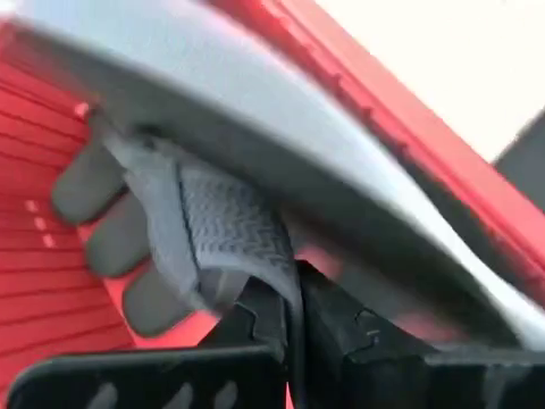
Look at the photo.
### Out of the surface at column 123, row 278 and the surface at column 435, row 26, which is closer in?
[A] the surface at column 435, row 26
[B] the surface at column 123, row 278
[A]

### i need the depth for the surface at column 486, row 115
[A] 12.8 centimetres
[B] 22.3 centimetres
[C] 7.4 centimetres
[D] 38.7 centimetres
[D]

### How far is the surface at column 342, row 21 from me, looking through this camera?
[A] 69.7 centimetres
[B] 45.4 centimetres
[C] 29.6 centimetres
[B]

